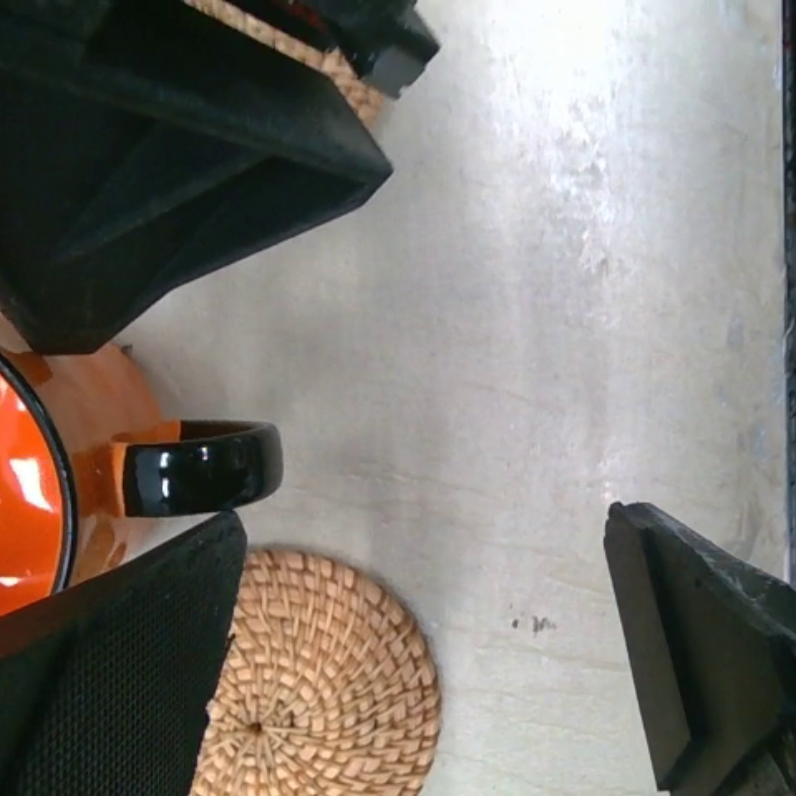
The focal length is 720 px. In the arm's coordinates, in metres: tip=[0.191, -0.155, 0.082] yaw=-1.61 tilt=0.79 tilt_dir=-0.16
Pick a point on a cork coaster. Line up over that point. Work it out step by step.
Cork coaster: pixel (325, 705)
Spot straight below the gripper: (419, 474)
Gap right in the image ≈ -0.028 m
Gap up in the image ≈ -0.069 m
Image right, in the arm's axes = (cos(yaw), sin(yaw)) = (cos(-1.61), sin(-1.61)) = (-0.039, -0.999)
Image up, in the arm's axes = (-sin(yaw), cos(yaw)) = (0.999, -0.039)
Move = gap right × image right + gap up × image up = -0.028 × (-0.039, -0.999) + (-0.069) × (0.999, -0.039) = (-0.068, 0.031) m
Goal = tip + move = (0.191, -0.155) + (-0.068, 0.031) = (0.123, -0.124) m
Distance to move = √((-0.068)² + 0.031²) = 0.075 m
Already lined up (within 0.02 m)? 0.075 ≥ 0.02, so no
